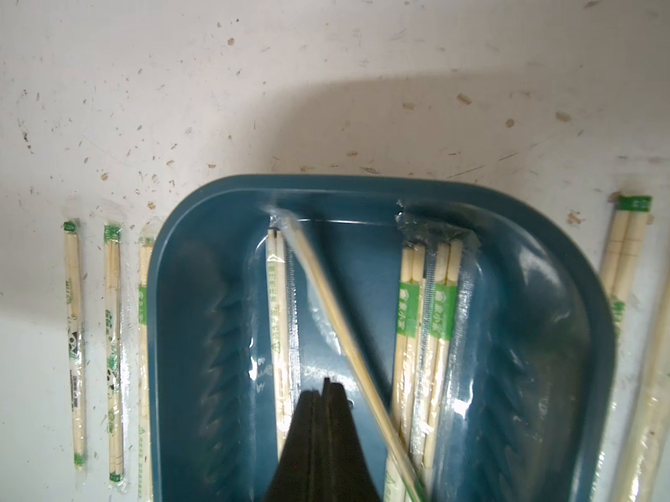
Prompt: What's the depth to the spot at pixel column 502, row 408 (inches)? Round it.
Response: 5in.

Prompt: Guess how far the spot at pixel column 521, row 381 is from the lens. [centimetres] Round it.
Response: 13cm.

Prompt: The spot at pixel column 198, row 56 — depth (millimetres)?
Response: 167mm.

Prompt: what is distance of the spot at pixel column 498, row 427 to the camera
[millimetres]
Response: 138mm.

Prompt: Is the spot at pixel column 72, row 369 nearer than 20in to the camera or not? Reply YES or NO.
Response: YES.

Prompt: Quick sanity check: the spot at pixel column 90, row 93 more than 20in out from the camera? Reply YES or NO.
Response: NO.

